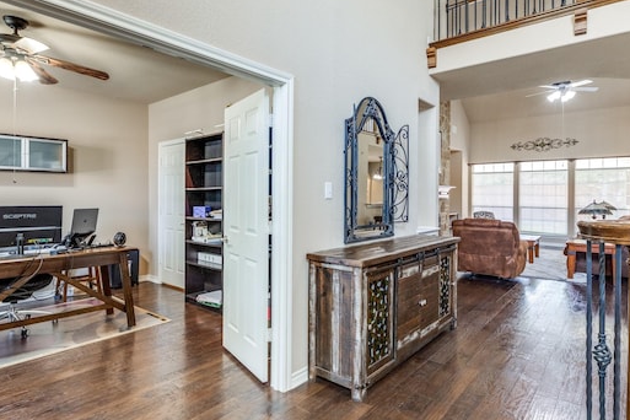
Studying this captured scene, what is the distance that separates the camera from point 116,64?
402cm

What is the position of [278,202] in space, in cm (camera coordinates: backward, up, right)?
(-246, 6, -24)

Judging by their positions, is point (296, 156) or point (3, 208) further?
point (3, 208)

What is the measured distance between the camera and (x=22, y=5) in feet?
4.88

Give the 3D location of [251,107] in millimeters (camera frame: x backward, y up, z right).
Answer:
(-2727, 760, -467)

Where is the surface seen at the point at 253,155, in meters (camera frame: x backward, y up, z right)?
(-2.67, 0.40, -0.44)

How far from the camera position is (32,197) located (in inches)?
193

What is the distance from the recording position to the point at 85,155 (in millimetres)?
5314

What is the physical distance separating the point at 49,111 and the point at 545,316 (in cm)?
648

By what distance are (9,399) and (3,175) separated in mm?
3302

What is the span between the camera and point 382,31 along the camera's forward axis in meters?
3.35

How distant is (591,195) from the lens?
27.8 feet

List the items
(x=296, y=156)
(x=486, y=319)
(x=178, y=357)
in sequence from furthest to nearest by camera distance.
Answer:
(x=486, y=319) → (x=178, y=357) → (x=296, y=156)

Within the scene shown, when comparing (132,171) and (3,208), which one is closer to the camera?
(3,208)

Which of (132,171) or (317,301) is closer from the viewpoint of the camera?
(317,301)

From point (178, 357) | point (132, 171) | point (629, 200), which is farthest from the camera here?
point (629, 200)

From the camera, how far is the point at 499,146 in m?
9.53

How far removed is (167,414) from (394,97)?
10.1 feet

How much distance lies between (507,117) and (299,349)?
29.7 ft

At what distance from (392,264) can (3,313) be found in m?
4.15

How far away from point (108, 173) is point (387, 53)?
14.3 ft

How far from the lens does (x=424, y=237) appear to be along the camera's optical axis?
11.7 feet

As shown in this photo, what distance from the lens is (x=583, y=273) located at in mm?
5706
